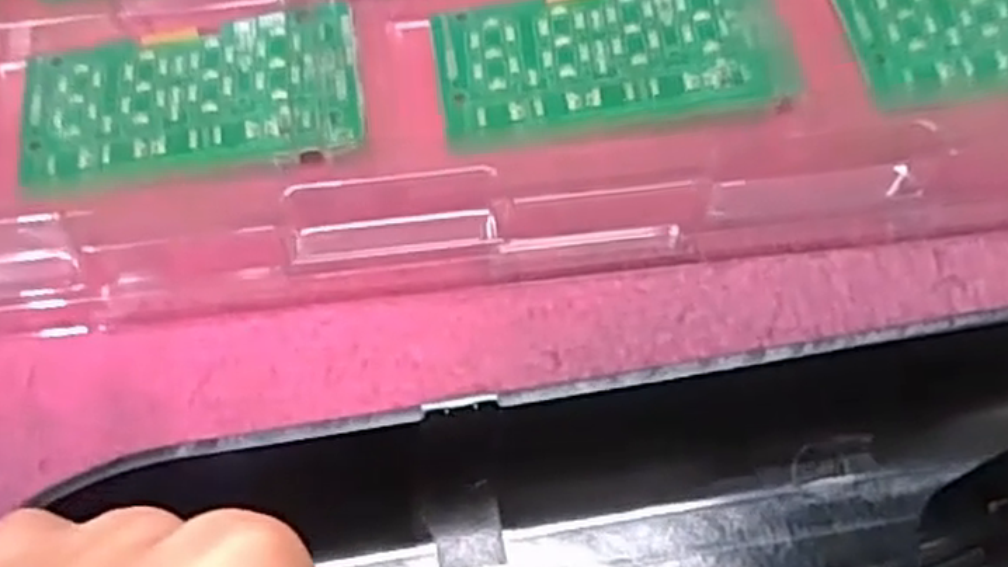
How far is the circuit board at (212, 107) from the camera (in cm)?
28.4
